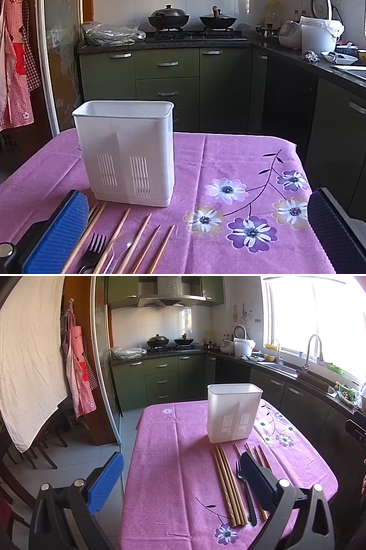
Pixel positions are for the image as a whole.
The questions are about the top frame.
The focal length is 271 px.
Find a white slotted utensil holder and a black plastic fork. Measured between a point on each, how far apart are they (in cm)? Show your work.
White slotted utensil holder: at (126, 152), depth ≈ 37.4 cm
Black plastic fork: at (78, 272), depth ≈ 27.9 cm
Difference in the image plane ≈ 15.6 cm
Depth difference = 37.4 - 27.9 = 9.5 cm
Total distance = √(difference in the image plane² + depth difference²) = √(15.6² + 9.5²) = 18.3 cm
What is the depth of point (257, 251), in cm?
32.4
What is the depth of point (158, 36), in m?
2.055
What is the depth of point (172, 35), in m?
2.076
